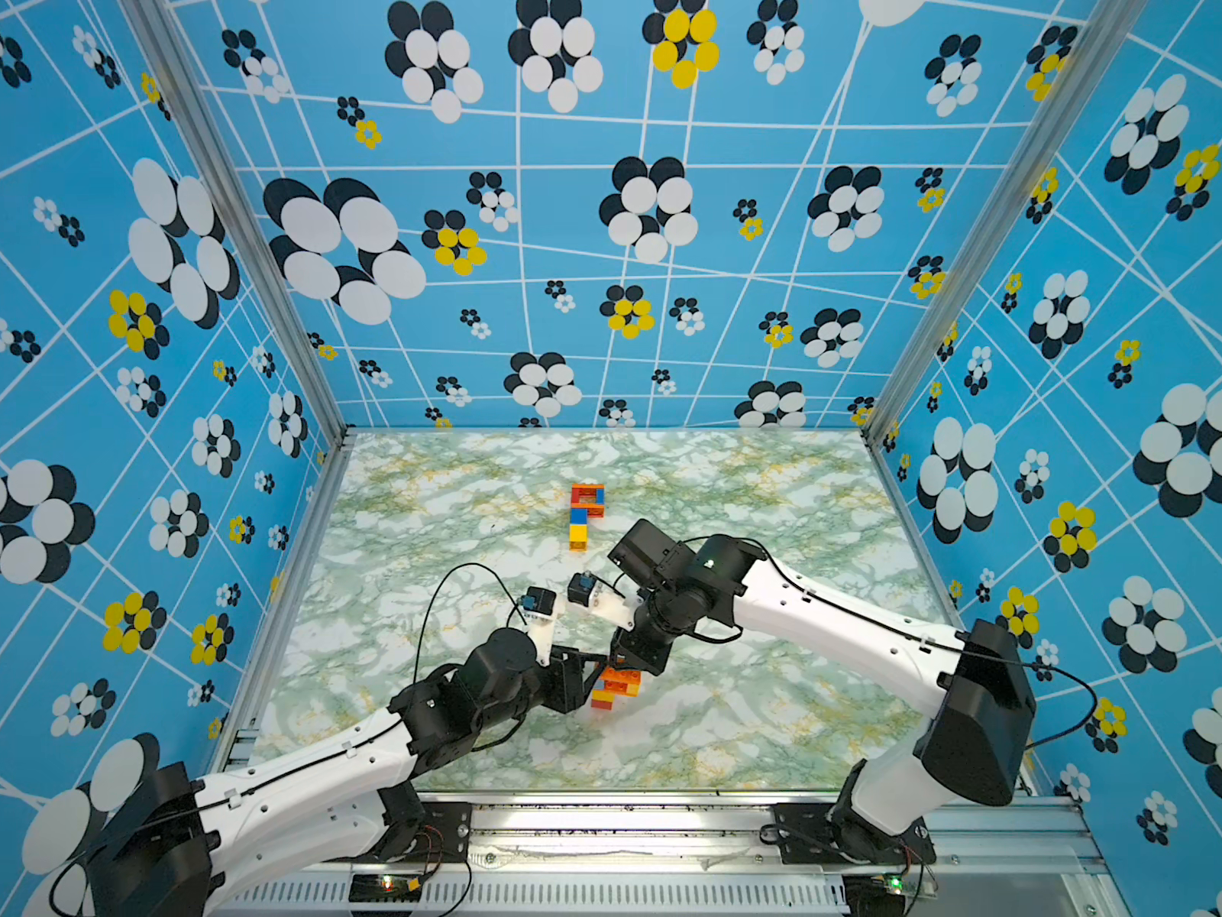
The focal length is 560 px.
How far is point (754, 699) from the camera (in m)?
0.863
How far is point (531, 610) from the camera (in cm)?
70.0
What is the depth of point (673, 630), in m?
0.652
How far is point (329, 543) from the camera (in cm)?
105.1
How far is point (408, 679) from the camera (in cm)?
88.8
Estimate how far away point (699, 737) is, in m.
0.831
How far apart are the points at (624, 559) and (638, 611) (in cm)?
8.8
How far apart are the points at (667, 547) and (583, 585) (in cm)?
13.0
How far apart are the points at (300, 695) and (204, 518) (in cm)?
30.8
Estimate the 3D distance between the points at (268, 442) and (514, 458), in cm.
46.0
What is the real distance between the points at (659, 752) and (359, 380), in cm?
89.7
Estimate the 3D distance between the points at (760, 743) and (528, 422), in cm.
76.8
